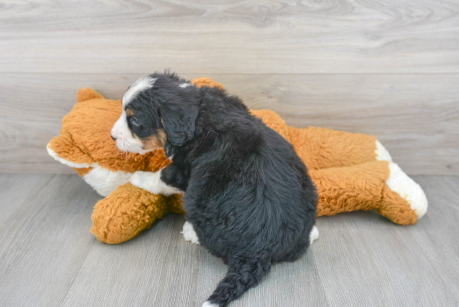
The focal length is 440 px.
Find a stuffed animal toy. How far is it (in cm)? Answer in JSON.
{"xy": [319, 151], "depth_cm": 69.0}
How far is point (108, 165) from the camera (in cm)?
63.7
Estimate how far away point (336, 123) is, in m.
0.742
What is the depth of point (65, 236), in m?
0.625
